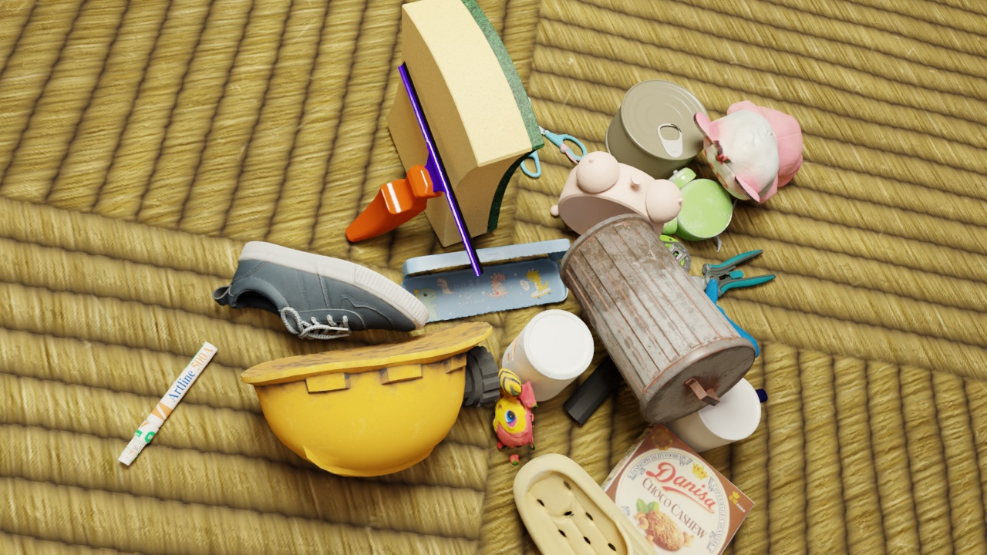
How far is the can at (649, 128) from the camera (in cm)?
98.1
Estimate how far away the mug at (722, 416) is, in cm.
83.4
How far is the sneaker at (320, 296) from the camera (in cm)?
78.6
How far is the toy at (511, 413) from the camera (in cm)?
78.9
